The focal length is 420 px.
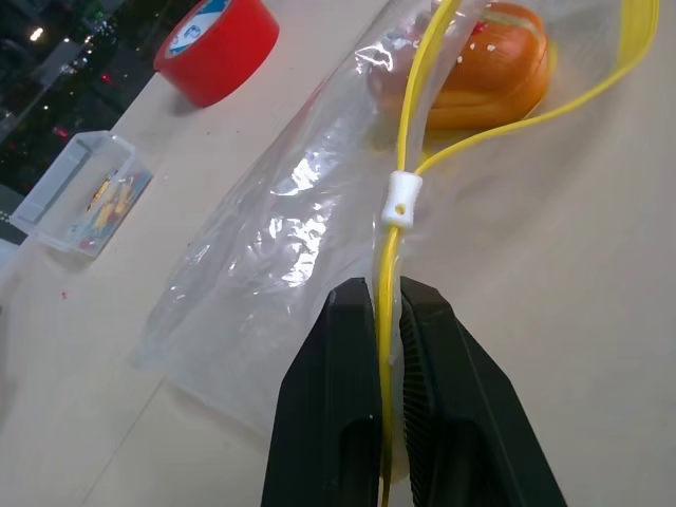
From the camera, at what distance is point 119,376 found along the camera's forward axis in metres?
0.23

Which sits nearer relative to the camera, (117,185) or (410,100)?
(410,100)

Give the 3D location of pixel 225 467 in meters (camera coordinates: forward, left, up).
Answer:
(0.159, 0.043, -0.081)

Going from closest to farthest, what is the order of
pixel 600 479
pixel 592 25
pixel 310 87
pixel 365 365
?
pixel 365 365 → pixel 600 479 → pixel 592 25 → pixel 310 87

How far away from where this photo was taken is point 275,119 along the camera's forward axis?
29.4 centimetres

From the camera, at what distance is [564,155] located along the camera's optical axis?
142 mm

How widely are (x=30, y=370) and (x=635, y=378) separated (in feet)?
1.23

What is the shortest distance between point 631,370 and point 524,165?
7.8 centimetres

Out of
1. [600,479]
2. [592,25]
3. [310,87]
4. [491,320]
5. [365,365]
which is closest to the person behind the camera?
[365,365]

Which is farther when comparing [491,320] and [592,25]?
[592,25]

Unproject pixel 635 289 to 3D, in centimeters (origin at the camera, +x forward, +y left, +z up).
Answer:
(11.0, -7.9, -0.9)

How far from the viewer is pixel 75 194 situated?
41.0cm

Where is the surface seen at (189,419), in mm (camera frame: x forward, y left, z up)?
(184, 66, -72)

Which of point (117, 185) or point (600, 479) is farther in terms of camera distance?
point (117, 185)

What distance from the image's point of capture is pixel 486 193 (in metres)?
0.15

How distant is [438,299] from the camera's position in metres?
0.08

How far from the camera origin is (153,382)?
0.695 ft

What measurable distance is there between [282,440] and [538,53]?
154 millimetres

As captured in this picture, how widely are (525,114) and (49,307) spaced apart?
1.285 ft

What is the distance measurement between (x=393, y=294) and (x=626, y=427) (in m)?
0.07

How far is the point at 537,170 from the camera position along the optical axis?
0.14m

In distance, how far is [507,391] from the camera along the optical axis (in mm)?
65

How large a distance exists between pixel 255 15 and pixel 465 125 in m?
0.27
